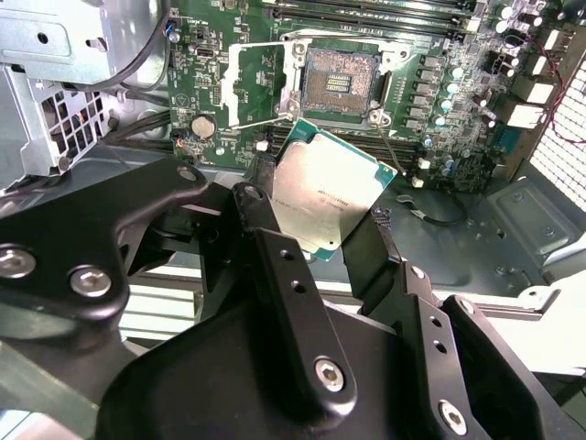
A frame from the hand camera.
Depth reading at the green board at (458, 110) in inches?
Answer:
around 12.3 inches
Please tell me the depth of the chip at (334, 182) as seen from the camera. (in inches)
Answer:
around 5.6 inches
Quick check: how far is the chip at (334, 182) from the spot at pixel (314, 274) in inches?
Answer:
around 4.4 inches
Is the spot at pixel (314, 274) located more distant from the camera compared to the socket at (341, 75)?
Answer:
no
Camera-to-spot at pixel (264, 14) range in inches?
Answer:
around 10.7 inches
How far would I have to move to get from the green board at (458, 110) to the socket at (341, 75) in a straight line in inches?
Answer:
around 4.2 inches
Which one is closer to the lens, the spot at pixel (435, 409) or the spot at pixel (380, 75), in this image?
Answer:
the spot at pixel (435, 409)
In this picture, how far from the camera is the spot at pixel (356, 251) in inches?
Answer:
around 5.7 inches
